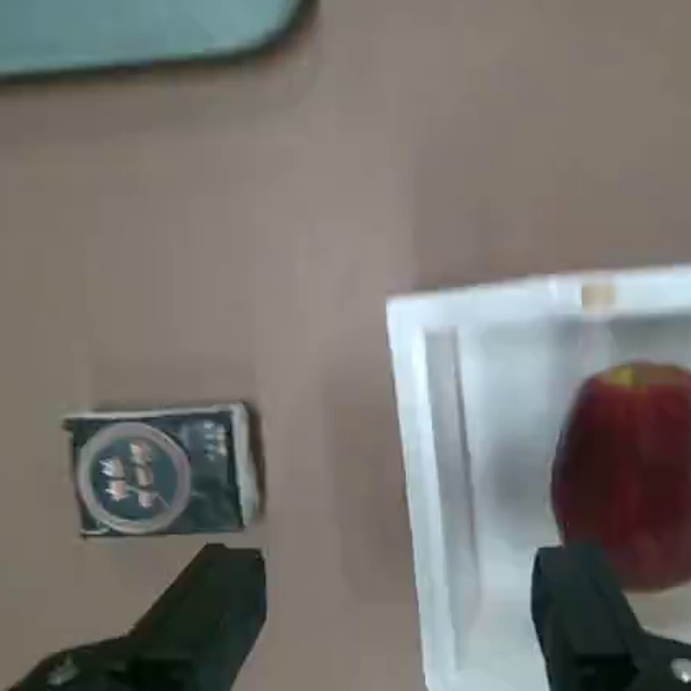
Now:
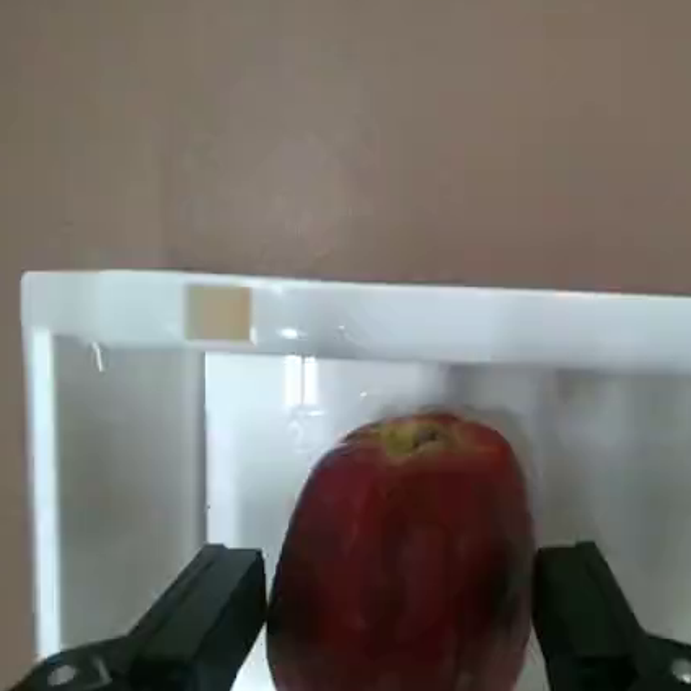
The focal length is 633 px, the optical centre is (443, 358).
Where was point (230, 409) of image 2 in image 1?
[481, 384]
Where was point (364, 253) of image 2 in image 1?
[561, 260]
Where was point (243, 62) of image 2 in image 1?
[460, 143]
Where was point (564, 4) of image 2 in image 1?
[677, 65]
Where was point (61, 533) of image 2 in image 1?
[438, 462]
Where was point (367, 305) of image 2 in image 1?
[673, 281]
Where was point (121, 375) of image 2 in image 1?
[440, 363]
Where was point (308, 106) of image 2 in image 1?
[509, 165]
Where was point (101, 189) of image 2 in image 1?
[373, 245]
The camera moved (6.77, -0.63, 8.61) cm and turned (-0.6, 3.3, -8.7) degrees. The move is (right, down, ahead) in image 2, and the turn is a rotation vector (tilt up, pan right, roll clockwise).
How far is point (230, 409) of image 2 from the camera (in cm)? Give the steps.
In image 1: (481, 384)
Lens distortion: small
With the camera's turn undone = (481, 384) rotated by (0.6, -3.3, 8.7) degrees = (441, 380)
Shift in x = 441 - 230 = 211 px
Pixels from centre = 441 - 443 = -2 px
Depth = (focal length * move right - pixels from centre * move ahead) / shift = (633 * 6.77 - (-2) * 8.61) / 211 = (4285.41 - (-17.22)) / 211 = 4302.63 / 211 = 20.4 cm
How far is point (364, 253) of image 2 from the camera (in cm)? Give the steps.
In image 1: (561, 260)
Lens distortion: small
With the camera's turn undone = (561, 260) rotated by (0.6, -3.3, 8.7) degrees = (538, 270)
Shift in x = 538 - 364 = 174 px
Pixels from centre = 538 - 443 = 95 px
Depth = (focal length * move right - pixels from centre * move ahead) / shift = (633 * 6.77 - 95 * 8.61) / 174 = (4285.41 - 817.95) / 174 = 3467.46 / 174 = 19.9 cm
